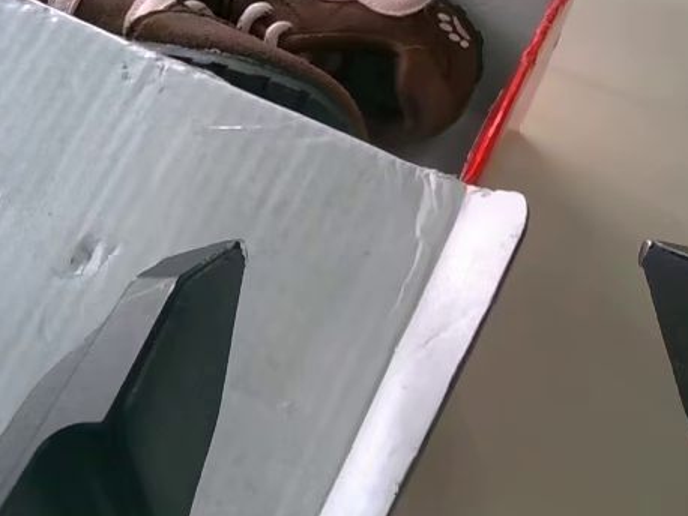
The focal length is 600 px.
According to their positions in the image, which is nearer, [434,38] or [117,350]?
[117,350]

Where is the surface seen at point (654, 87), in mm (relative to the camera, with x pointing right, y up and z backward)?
(160, 88, -293)

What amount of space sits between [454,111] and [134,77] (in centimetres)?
12.3

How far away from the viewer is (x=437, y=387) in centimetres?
9.7

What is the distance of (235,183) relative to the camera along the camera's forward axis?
125mm

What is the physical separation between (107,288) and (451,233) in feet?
0.230

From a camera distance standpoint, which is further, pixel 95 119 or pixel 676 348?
pixel 95 119

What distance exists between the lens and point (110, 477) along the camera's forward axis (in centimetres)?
6.7

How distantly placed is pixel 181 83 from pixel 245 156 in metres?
0.023

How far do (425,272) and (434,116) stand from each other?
0.385 feet

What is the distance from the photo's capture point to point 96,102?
13.5 cm

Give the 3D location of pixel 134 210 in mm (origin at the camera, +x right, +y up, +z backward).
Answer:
(-43, 10, -128)

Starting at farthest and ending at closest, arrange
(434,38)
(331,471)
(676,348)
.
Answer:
1. (434,38)
2. (331,471)
3. (676,348)

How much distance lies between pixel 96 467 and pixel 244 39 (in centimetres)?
13.8

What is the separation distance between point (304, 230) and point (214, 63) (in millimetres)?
73

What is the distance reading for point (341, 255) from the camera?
11.9 centimetres

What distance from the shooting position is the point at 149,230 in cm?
12.7

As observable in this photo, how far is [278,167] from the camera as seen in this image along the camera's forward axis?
0.125 meters

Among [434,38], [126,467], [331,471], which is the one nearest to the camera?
[126,467]

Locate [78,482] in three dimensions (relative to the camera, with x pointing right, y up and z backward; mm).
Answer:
(-27, -23, -65)

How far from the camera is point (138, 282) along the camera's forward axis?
81mm

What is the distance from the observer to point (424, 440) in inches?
3.71

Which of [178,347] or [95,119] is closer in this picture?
[178,347]
